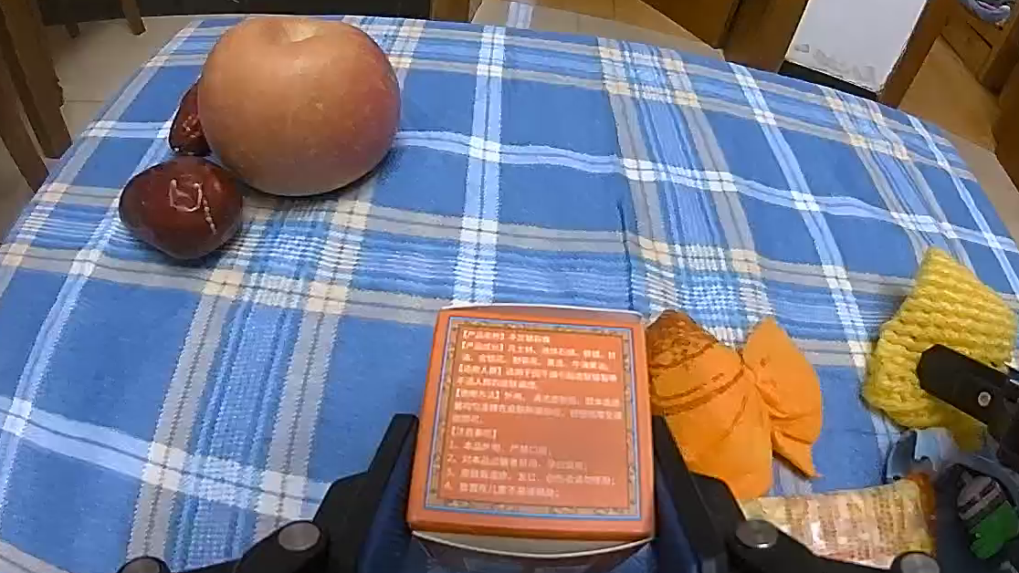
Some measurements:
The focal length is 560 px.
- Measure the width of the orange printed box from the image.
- 4.3 centimetres.
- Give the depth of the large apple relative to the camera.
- 16.5 centimetres.
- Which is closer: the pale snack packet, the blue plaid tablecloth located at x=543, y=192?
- The pale snack packet.
